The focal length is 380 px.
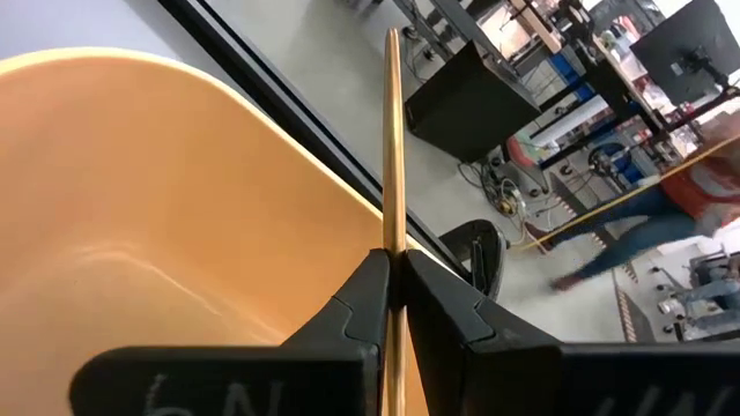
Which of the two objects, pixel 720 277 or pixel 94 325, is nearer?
pixel 94 325

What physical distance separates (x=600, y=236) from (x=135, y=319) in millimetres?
4418

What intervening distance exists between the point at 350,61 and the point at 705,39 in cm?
214.3

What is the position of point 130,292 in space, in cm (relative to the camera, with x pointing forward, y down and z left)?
(13.0, 3.1, 8.3)

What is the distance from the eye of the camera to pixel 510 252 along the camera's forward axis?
92.61 inches

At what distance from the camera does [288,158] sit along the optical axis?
116mm

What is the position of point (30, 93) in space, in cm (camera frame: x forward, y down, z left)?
(7.9, -2.3, 7.1)

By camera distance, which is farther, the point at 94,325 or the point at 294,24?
the point at 294,24

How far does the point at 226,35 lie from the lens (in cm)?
22.3

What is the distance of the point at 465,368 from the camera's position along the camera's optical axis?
0.205ft

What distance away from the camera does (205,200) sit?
0.128 meters

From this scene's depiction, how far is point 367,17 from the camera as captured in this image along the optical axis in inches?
106.65

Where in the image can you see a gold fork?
(393, 139)

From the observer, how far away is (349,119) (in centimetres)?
191.0

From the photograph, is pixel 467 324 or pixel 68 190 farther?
pixel 68 190

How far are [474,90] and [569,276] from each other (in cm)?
156.5

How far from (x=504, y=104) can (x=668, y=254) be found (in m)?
3.312

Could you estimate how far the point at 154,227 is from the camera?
13.2cm
